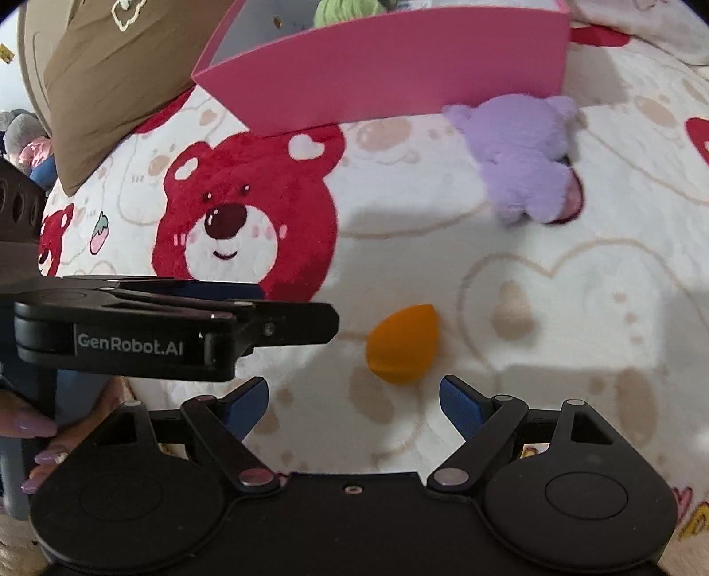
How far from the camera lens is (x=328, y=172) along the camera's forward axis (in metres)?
0.262

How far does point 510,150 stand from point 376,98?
0.385 ft

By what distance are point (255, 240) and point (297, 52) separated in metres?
0.160

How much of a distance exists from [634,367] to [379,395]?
0.170 metres

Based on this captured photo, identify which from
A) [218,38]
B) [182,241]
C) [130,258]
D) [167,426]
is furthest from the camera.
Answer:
[130,258]

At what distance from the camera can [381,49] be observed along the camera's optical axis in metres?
0.173

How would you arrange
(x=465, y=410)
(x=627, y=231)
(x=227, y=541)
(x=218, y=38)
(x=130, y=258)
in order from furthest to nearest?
(x=130, y=258)
(x=218, y=38)
(x=627, y=231)
(x=465, y=410)
(x=227, y=541)

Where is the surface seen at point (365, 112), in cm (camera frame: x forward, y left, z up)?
(24.9, -1.1, 16.8)

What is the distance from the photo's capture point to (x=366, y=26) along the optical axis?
15.2cm

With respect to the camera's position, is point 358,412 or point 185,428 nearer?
point 185,428

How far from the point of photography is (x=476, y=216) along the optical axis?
0.690 feet

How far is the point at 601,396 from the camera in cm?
15.3

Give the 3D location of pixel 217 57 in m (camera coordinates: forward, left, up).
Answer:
(0.217, 0.124, 0.227)

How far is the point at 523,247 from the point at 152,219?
1.283ft

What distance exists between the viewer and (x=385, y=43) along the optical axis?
16.6 centimetres

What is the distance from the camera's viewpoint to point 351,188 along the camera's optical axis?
0.251 metres

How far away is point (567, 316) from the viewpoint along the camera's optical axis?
17.4 cm

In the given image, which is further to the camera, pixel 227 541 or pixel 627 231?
pixel 627 231

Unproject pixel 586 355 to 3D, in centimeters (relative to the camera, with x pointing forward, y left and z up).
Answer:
(16.4, -14.2, -2.9)

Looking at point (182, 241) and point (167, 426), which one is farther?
point (182, 241)

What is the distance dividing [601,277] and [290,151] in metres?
0.277

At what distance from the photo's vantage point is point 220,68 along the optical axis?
191mm

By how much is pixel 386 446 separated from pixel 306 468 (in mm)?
61
